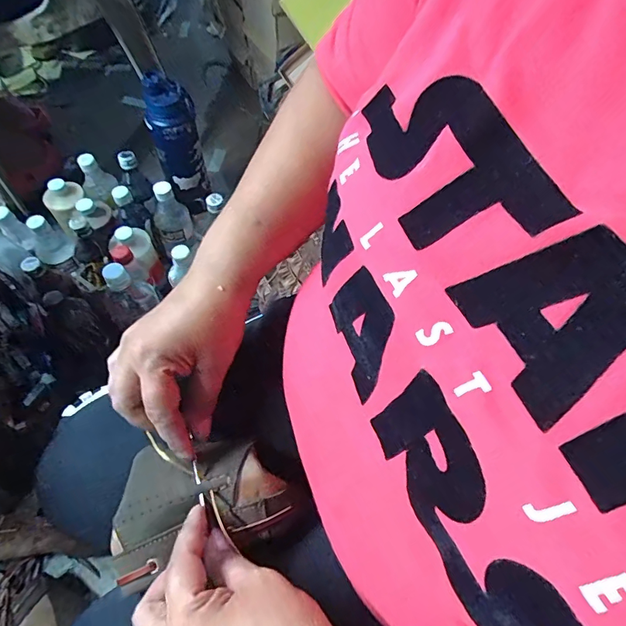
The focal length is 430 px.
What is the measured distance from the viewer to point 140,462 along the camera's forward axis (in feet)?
1.00

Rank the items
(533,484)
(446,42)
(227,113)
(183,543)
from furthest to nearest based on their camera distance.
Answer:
(227,113)
(183,543)
(446,42)
(533,484)

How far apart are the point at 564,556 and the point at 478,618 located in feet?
0.18

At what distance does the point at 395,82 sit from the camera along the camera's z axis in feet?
0.66

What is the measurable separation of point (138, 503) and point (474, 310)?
254mm

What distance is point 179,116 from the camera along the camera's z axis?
793 millimetres

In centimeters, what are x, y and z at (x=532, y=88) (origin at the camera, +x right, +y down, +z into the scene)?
(7.8, -8.0, 15.3)

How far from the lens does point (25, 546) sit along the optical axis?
60.2 centimetres

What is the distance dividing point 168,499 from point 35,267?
56.5 cm

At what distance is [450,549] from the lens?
0.16m

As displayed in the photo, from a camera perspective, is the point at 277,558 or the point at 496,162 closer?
the point at 496,162

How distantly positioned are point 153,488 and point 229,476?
0.05m

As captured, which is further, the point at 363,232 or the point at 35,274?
the point at 35,274

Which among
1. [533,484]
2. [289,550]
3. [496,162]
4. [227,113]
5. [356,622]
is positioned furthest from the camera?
[227,113]

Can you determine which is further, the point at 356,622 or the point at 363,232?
the point at 356,622

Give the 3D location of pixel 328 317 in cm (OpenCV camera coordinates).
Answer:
(0.8, 0.3, 23.6)

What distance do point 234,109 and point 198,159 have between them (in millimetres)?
323

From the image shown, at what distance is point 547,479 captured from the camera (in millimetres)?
128

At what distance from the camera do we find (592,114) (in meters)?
0.14

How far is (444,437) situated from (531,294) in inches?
2.31

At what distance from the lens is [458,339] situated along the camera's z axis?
0.509 ft

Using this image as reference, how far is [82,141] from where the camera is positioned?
3.766 ft

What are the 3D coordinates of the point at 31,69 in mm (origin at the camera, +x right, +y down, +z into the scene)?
(-778, -671, 1191)
